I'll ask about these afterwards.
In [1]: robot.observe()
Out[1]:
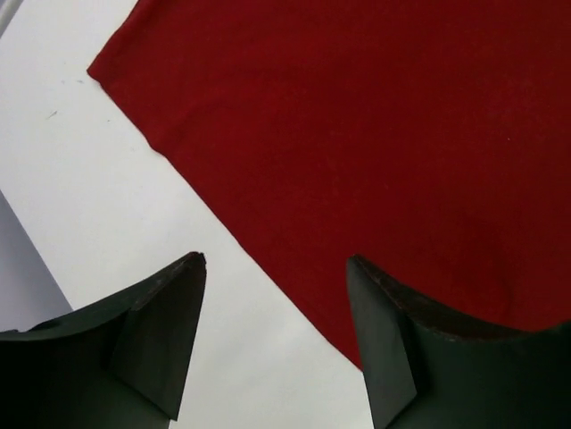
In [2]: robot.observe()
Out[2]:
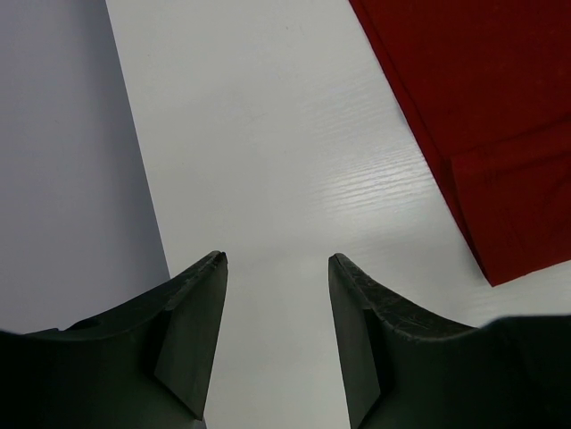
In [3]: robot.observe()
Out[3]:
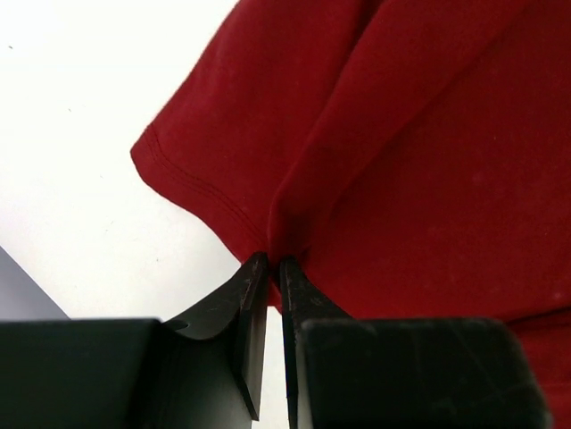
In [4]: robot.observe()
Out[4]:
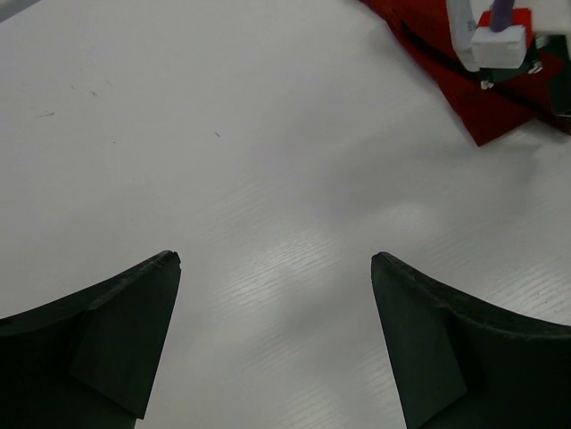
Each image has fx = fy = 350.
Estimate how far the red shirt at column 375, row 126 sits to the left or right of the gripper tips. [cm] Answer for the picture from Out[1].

7.4 cm to the right

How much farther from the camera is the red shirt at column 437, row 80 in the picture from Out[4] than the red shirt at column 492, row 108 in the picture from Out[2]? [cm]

8.0 cm

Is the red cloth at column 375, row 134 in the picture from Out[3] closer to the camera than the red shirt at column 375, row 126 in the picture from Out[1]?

Yes

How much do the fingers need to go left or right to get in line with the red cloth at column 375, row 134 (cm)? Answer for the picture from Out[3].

3.9 cm to the right

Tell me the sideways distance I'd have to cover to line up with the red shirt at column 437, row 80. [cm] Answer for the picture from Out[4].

14.1 cm to the right

